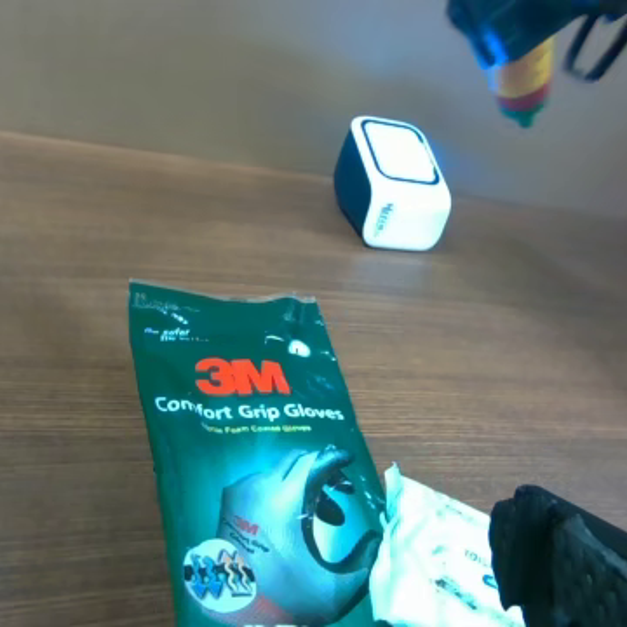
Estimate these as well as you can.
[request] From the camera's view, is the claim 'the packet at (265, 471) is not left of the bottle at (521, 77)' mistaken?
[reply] Yes.
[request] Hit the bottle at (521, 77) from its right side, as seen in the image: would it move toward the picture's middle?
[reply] Yes.
